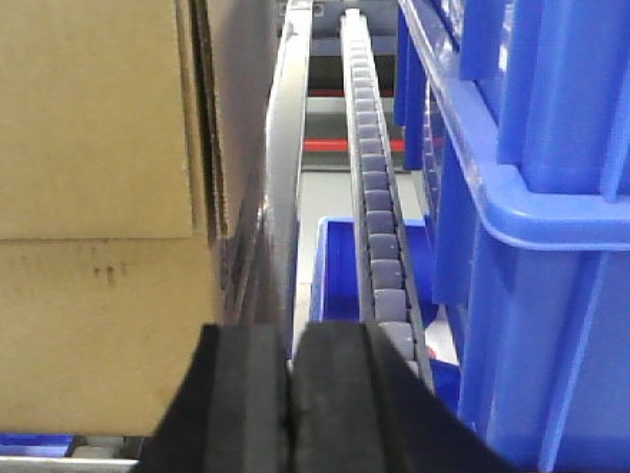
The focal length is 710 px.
**How far does the camera sit from point [553, 263]? In centimeters, please.**
Roughly 29.9 centimeters from the viewpoint.

**grey roller track visible? Write 1 for yes and 0 for no.**
1

**I want to know how far point [214, 314] is from the camera. In centimeters, please.**
Point [214, 314] sits about 31.7 centimeters away.

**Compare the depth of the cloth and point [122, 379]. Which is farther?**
I can't see the cloth here.

